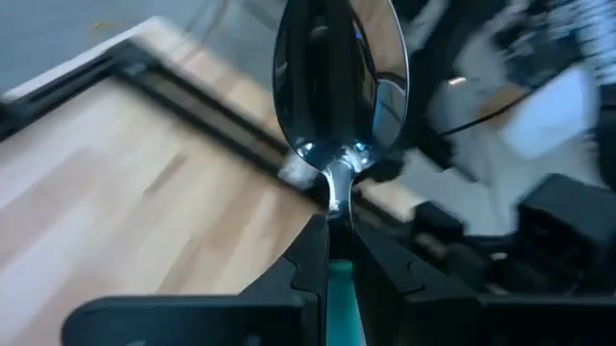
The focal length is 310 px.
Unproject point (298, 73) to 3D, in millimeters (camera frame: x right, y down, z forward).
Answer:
(-4, -34, 102)

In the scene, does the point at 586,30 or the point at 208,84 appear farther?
the point at 208,84

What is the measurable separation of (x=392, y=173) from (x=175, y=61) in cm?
39.3

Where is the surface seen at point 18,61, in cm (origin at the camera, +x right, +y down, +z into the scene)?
(-111.9, -43.9, 118.5)

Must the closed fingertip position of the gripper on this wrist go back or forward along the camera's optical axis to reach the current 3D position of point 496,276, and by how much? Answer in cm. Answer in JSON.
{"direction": "forward", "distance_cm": 10.1}

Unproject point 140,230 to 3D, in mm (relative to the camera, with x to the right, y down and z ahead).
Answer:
(-191, 61, 347)

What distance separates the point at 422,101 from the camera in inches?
15.01

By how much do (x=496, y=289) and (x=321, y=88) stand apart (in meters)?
0.194

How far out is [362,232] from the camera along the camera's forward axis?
3.63 inches

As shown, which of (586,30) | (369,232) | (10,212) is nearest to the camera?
(369,232)

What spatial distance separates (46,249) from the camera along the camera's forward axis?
11.54 inches

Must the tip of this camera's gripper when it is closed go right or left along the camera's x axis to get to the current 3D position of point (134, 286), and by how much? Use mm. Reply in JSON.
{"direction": "left", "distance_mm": 190}

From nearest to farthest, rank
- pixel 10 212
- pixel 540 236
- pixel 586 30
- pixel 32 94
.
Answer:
pixel 540 236 < pixel 586 30 < pixel 10 212 < pixel 32 94

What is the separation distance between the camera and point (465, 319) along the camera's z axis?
4.1 centimetres

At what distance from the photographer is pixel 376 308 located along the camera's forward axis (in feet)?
0.252

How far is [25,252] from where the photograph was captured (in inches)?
11.19

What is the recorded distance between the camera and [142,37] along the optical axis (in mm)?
500

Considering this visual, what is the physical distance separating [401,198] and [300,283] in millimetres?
600

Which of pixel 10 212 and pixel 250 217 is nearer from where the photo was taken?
pixel 10 212

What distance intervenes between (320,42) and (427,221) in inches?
7.49

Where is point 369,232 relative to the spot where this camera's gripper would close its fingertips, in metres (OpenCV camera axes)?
(0.007, -0.003, -0.018)

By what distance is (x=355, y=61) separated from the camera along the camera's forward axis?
0.317ft

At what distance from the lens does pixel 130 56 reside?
443 mm

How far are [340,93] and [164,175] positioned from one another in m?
0.358

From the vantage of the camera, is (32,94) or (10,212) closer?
(10,212)

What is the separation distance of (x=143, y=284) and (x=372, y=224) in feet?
1.135

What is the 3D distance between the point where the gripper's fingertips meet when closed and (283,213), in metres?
0.364
